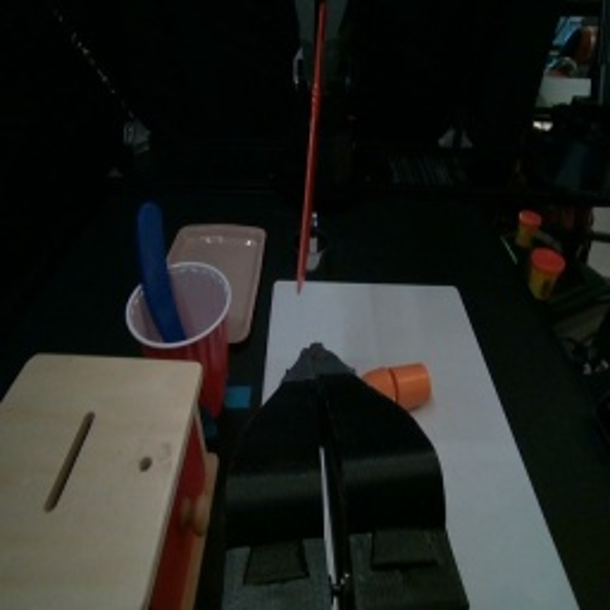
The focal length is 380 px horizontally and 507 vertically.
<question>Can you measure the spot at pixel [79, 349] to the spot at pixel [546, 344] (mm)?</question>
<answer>594</answer>
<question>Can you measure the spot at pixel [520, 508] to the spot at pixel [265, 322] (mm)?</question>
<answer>320</answer>
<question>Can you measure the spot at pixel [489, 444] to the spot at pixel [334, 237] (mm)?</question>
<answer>335</answer>
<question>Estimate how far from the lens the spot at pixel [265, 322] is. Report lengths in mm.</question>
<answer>494</answer>
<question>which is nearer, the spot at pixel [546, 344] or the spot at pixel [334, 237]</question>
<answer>spot at pixel [546, 344]</answer>
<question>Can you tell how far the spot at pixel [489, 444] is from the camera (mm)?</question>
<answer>388</answer>
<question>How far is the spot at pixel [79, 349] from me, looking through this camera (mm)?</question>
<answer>454</answer>
